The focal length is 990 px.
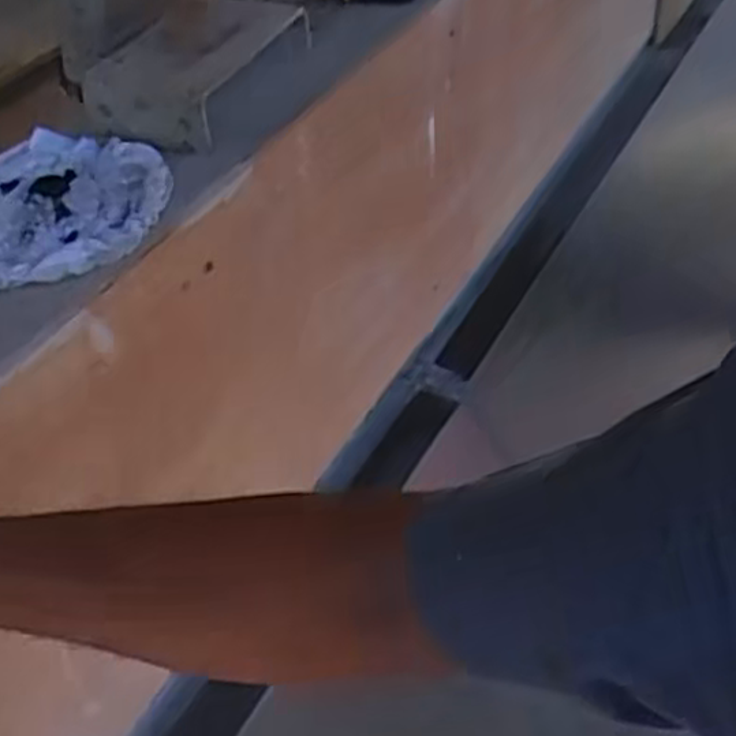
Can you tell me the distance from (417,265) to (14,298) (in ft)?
1.747

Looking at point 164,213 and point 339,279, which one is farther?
point 339,279

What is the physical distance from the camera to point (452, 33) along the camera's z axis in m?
0.925

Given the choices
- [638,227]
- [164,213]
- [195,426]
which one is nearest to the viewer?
[164,213]

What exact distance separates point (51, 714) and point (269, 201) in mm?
369

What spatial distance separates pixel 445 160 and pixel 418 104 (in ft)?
0.383

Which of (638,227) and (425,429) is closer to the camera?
(425,429)

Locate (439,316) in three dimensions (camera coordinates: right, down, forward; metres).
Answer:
(0.079, -0.058, 1.098)

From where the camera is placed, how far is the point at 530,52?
1151mm

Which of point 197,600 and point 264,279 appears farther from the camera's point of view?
point 264,279

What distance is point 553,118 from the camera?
125.9 cm

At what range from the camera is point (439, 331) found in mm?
1097

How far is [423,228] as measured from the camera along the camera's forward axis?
1.016m

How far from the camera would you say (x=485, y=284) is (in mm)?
1172

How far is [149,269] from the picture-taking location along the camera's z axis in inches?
22.96

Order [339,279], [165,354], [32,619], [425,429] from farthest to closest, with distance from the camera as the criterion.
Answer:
[425,429], [339,279], [165,354], [32,619]

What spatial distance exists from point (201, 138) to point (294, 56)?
0.151 metres

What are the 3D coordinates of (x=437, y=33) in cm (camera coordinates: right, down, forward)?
(6.3, -30.4, 89.4)

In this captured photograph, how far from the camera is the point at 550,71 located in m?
1.218

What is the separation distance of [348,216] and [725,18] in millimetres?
1357

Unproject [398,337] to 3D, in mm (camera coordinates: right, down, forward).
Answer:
(30, -30, 1001)

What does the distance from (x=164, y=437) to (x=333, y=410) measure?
0.678 ft

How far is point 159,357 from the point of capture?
678 mm
